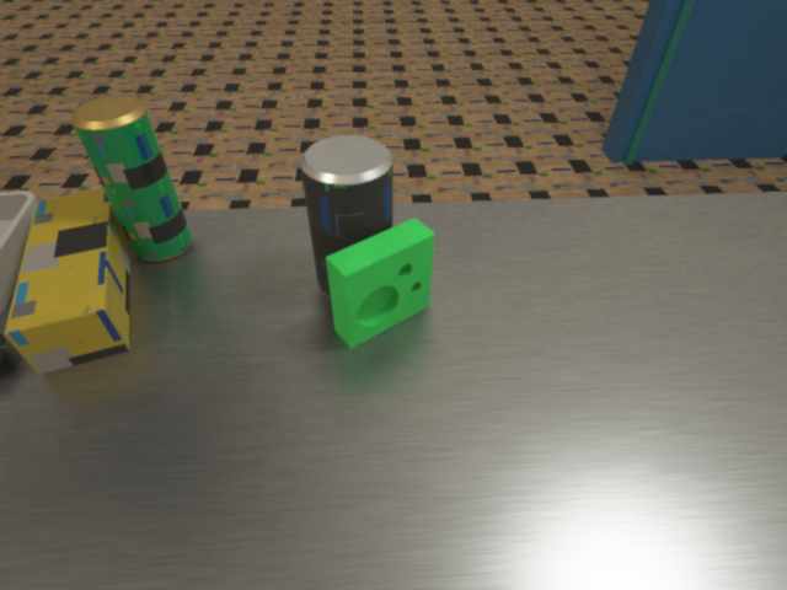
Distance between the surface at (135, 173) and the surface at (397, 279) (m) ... 0.225 m
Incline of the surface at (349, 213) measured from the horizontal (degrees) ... 90°
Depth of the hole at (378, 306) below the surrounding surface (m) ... 0.008 m
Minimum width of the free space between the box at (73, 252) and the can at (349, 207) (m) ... 0.154 m
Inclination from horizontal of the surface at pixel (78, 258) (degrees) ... 0°
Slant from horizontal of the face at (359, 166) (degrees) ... 1°
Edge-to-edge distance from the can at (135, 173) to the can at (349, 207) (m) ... 0.131 m
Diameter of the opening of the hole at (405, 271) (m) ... 0.013 m
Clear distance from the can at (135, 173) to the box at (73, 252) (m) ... 0.004 m
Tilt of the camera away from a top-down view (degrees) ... 45°
